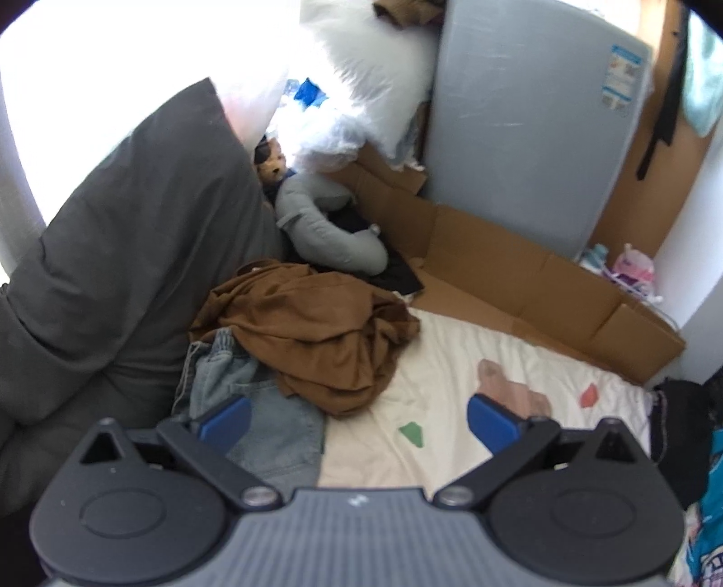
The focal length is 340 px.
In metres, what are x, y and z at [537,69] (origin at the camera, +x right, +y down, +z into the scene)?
(0.350, -0.493, 0.457)

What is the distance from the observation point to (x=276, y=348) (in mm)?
530

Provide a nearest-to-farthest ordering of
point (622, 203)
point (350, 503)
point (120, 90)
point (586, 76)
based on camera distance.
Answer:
point (350, 503), point (120, 90), point (586, 76), point (622, 203)

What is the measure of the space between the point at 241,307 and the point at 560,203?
0.701 m

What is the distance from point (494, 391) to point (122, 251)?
72.9 cm

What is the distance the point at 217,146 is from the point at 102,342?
375 mm

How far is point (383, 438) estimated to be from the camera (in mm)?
576

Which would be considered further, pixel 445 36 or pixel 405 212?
pixel 405 212

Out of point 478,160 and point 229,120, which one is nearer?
point 229,120

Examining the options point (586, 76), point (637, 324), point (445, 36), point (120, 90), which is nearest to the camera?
point (120, 90)

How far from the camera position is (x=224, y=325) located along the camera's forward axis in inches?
21.51

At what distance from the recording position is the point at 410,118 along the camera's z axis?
0.633 metres

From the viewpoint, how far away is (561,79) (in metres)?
0.442

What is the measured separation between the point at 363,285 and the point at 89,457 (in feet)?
1.961

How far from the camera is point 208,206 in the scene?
499 millimetres

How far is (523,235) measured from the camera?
0.716 m

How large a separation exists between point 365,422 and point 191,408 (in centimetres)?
30.6

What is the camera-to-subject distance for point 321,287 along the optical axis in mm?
605

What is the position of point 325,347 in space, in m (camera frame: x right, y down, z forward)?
(-0.058, 0.049, 0.557)

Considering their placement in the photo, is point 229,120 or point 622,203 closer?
point 229,120

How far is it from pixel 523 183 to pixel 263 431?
0.722 metres

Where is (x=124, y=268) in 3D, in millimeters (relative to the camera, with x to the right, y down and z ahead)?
(-358, -76, 415)

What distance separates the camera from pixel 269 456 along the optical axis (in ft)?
1.618
